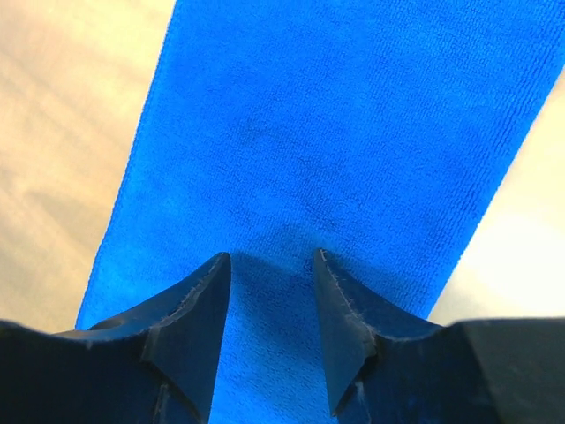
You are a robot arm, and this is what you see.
**Question:** Is the gap between the camera and the spot at (503, 47) smaller than 9cm? (Y/N)
**Answer:** N

**Question:** Say the depth of the spot at (498, 184).
**Answer:** 13.1cm

**Question:** At what distance from the camera does the spot at (474, 159) appear?
**Answer:** 13.2cm

